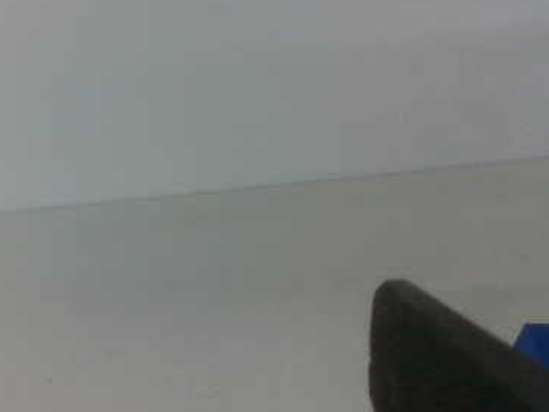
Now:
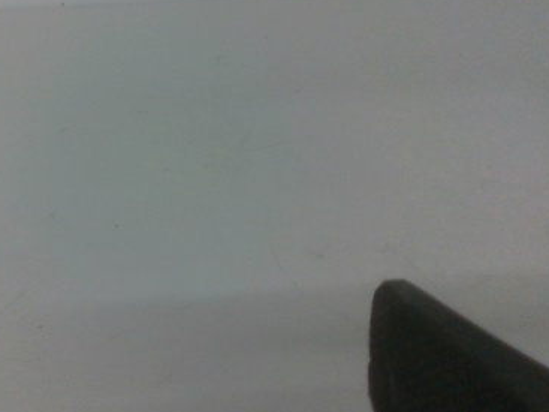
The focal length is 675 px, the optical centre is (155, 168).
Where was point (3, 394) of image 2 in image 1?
out of view
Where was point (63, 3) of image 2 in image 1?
[50, 209]
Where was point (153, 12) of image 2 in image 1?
[127, 216]
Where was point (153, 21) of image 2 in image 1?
[128, 230]
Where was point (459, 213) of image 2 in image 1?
out of view
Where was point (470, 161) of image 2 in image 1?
out of view
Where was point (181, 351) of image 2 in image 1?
out of view
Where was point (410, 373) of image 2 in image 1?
on the gripper
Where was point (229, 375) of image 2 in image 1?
out of view
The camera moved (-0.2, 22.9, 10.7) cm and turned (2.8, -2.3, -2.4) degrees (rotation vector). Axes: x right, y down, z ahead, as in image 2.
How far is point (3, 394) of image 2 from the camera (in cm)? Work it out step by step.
Same point in image 1: out of view, so can't triangulate
Depth: about 28.8 cm
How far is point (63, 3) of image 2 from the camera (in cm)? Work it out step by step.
Same point in image 1: (50, 209)
Lens distortion: small
Corrected for the turn = (50, 209) rotated by (-2.8, 2.3, 2.4) degrees = (75, 238)
Parallax in y = 238 - 3 = 235 px
Pixels from centre = 238 - 168 = 70 px
Depth = (focal length * move down - pixels from centre * move ahead) / parallax = (675 * 22.9 - 70 * 10.7) / 235 = (15457.5 - 749) / 235 = 14708.5 / 235 = 62.6 cm
